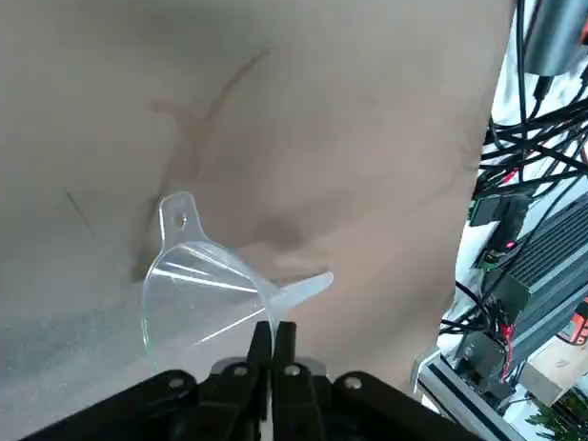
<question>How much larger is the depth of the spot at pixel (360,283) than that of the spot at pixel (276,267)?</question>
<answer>about 2.7 in</answer>
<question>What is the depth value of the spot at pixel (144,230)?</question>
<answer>about 7.3 in</answer>
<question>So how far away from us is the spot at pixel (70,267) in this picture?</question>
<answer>about 6.9 in</answer>
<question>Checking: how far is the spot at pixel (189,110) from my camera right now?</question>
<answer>about 6.6 in</answer>
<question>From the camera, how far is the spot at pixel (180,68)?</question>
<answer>about 6.2 in</answer>
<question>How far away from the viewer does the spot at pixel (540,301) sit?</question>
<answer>about 19.1 in</answer>
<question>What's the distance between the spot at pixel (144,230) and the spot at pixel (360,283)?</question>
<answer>about 7.7 in</answer>
